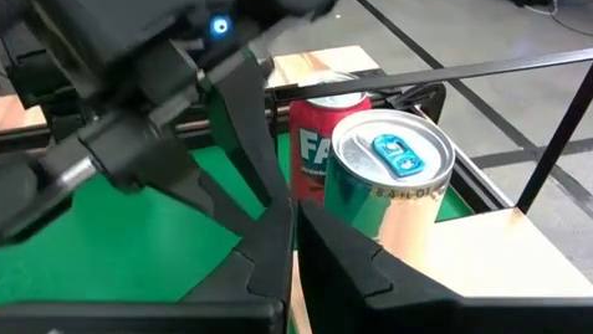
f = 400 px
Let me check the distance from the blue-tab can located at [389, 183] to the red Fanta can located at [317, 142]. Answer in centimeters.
15.9cm.
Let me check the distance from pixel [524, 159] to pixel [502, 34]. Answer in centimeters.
121.7cm.
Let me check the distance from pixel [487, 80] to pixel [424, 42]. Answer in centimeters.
46.8cm.
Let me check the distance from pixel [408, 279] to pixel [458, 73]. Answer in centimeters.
18.5cm.
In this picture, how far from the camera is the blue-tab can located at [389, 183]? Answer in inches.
6.4in.
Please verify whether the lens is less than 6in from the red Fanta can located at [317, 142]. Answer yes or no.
No.
